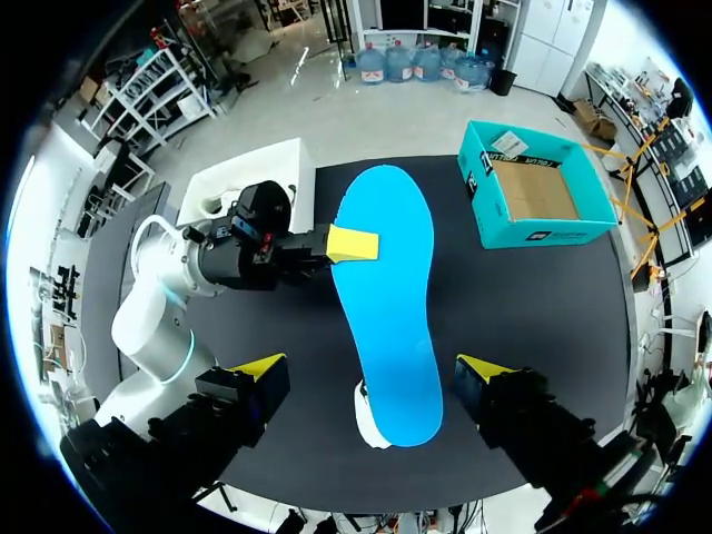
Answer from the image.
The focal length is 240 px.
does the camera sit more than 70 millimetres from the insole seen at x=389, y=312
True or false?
True
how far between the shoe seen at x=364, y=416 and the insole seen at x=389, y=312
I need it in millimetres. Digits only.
343
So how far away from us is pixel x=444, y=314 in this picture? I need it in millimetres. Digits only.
493
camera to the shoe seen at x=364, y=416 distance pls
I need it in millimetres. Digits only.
404
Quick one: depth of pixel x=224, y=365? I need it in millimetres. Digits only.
501
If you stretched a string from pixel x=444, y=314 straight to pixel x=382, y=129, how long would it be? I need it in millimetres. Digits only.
1676
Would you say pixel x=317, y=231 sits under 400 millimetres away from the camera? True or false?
True
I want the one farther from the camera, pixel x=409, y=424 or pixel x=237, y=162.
pixel x=237, y=162
